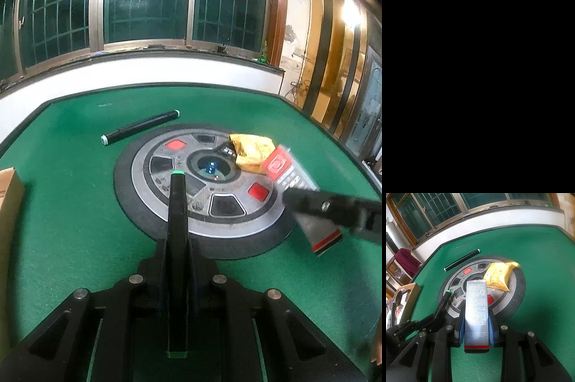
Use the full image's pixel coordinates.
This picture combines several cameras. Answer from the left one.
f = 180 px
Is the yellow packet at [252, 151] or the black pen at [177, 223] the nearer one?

the black pen

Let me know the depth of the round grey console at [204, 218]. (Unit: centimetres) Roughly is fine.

~15cm

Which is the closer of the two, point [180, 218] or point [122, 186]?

point [180, 218]

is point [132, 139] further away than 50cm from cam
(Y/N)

N

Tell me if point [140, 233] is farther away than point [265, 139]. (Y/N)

N

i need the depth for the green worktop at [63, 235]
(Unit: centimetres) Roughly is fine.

~12cm

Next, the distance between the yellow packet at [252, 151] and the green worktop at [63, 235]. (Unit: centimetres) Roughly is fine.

~21cm

